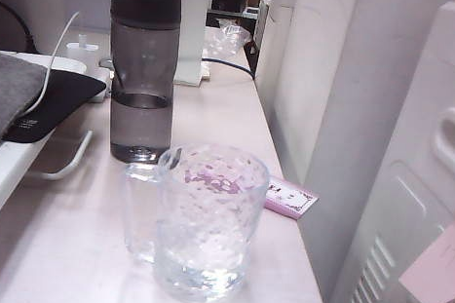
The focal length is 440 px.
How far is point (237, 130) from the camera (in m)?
0.628
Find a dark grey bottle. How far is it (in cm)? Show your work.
Position in the image: (145, 10)
Opposite edges: (113, 62), (174, 70)
Span in the image = √((174 − 113)² + (70 − 62)²) = 62 px
Real span ≈ 6.3 cm
Distance = focal length × real span / span in the image = 440 × 6.3 / 62 = 44.7 cm
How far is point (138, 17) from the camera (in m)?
0.422
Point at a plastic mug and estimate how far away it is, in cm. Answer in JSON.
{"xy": [193, 206], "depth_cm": 28.2}
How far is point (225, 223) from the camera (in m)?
0.289
